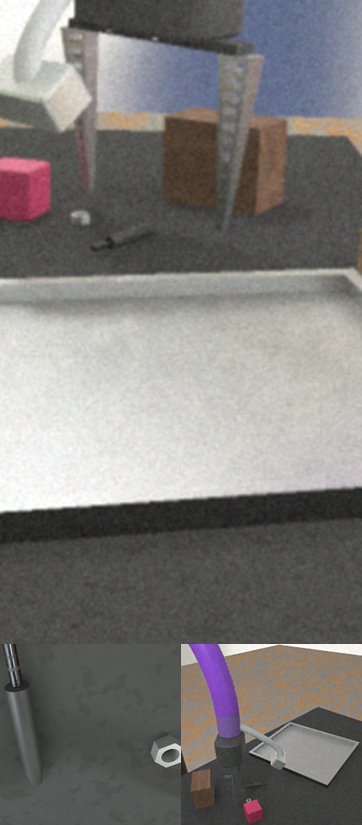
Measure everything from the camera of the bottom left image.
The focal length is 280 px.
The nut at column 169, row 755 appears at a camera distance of 10.6cm.
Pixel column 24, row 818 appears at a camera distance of 12.1cm.
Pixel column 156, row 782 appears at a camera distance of 11.7cm.
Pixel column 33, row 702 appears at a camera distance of 8.7cm.
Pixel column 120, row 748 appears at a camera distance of 10.3cm.
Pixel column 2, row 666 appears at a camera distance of 7.9cm.
